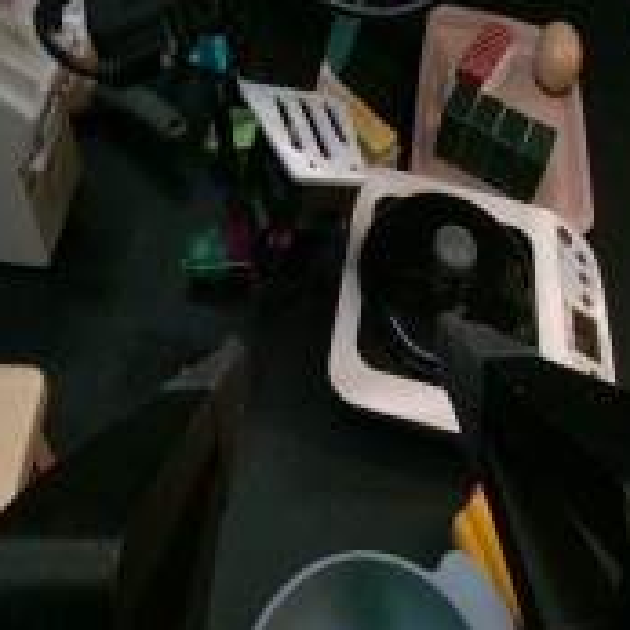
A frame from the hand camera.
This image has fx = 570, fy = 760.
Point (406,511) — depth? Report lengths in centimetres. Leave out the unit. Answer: 33.0
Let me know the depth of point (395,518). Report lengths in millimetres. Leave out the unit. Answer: 328
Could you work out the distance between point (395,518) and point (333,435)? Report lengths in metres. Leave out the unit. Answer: 0.051
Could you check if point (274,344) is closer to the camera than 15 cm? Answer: no
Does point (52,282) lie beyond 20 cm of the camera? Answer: yes
